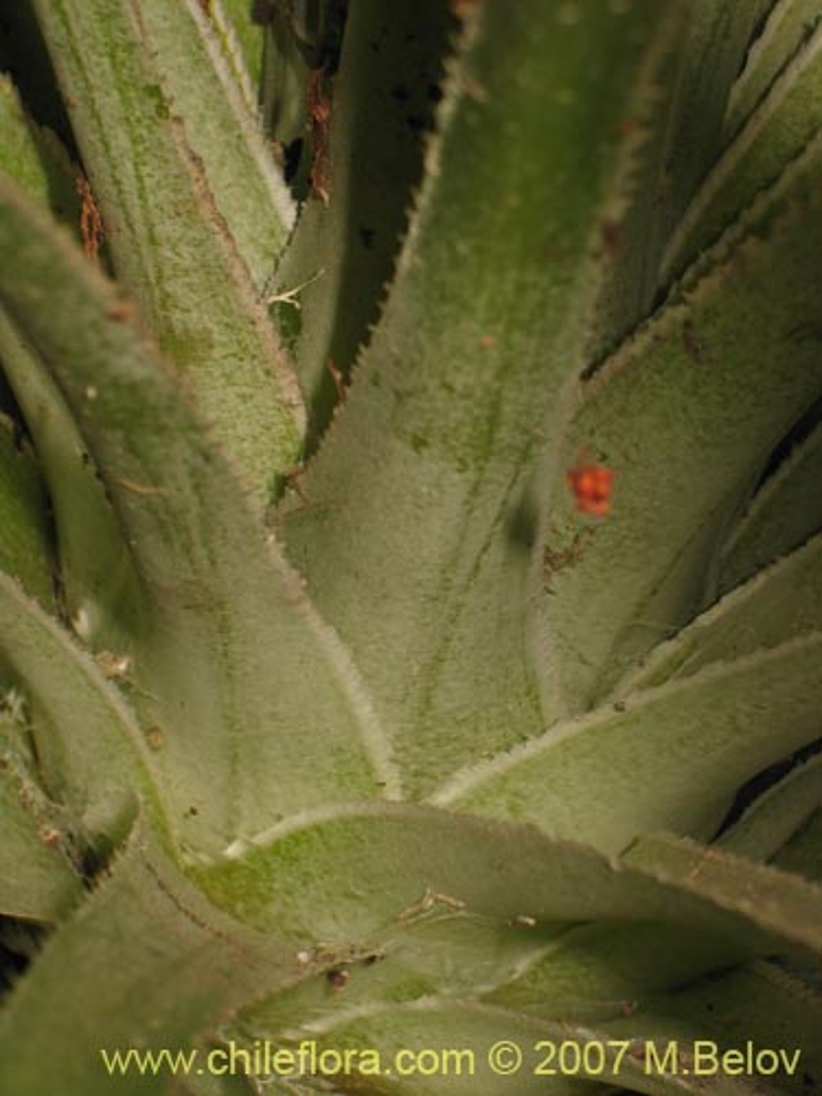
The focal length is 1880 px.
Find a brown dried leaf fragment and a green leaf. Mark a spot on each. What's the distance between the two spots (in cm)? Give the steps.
Brown dried leaf fragment: at (88, 220), depth ≈ 21.8 cm
Green leaf: at (441, 906), depth ≈ 21.4 cm
Gap across the image ≈ 8.9 cm
Depth gap = 21.8 − 21.4 = 0.4 cm
Total distance = √(gap across the image² + depth gap²) = √(8.9² + 0.4²) = 8.9 cm
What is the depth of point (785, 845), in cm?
24.6
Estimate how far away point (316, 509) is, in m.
0.209
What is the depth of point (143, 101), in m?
0.205
